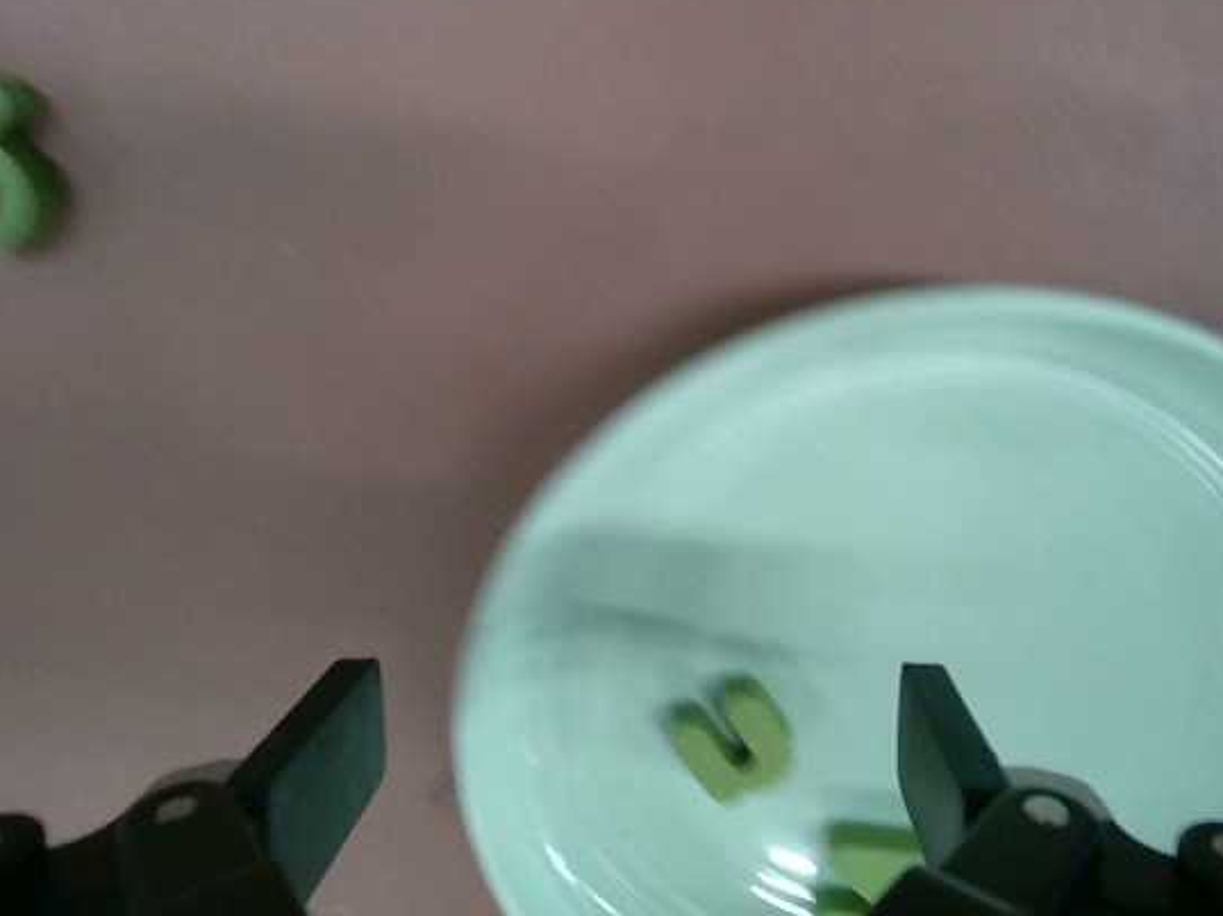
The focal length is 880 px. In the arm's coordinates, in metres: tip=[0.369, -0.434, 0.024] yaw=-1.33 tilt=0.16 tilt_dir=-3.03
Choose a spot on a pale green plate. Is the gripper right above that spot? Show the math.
Pale green plate: pixel (1076, 501)
Spot straight below the gripper: (651, 628)
Offset right in the image ≈ 0.090 m
Offset up in the image ≈ 0.029 m
Image right, in the arm's axes = (cos(yaw), sin(yaw)) = (cos(-1.33), sin(-1.33)) = (0.238, -0.971)
Image up, in the arm's axes = (-sin(yaw), cos(yaw)) = (0.971, 0.238)
Move = offset right × image right + offset up × image up = 0.090 × (0.238, -0.971) + 0.029 × (0.971, 0.238) = (0.050, -0.080) m
New position = tip + move = (0.369, -0.434) + (0.050, -0.080) = (0.419, -0.514) m
Length of the move = √(0.050² + (-0.080)²) = 0.094 m
Lined up (within 0.02 m)? 0.094 ≥ 0.02, so no
